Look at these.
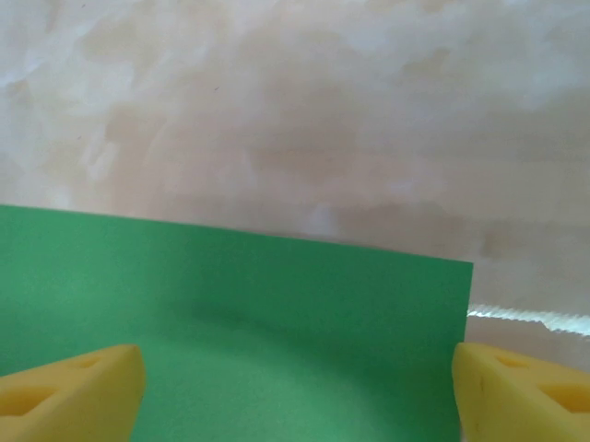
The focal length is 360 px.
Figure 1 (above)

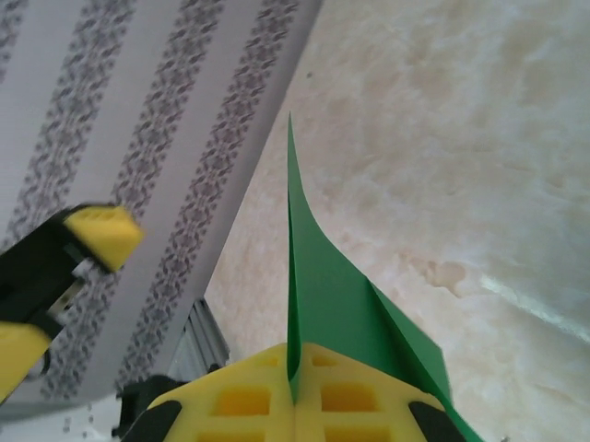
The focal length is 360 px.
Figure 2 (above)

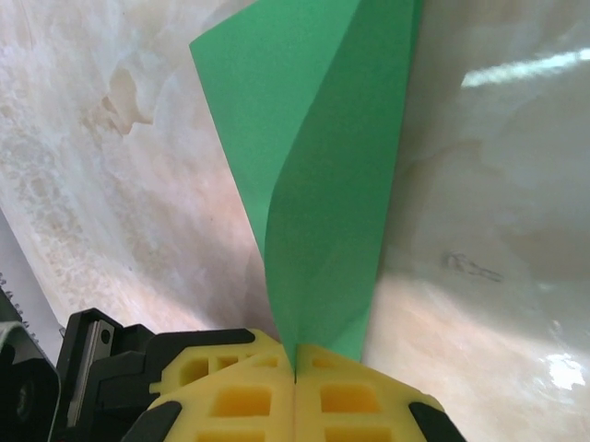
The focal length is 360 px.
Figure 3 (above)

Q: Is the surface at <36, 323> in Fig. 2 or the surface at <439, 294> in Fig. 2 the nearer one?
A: The surface at <36, 323> in Fig. 2.
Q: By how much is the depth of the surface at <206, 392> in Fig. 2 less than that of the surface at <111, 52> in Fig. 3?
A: 9.1 cm.
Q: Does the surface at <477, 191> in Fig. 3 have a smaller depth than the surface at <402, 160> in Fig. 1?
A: Yep.
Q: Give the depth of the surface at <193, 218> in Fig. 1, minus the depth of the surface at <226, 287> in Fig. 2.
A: -56.3 cm.
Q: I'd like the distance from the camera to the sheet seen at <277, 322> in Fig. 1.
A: 10.5 cm.
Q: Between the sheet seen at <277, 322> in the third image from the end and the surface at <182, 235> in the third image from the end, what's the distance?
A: 4.0 cm.
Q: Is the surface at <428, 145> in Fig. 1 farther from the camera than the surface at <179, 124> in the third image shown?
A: Nope.
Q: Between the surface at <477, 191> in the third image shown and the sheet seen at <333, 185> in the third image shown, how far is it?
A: 3.2 cm.
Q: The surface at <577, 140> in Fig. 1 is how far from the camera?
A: 9.0 cm.
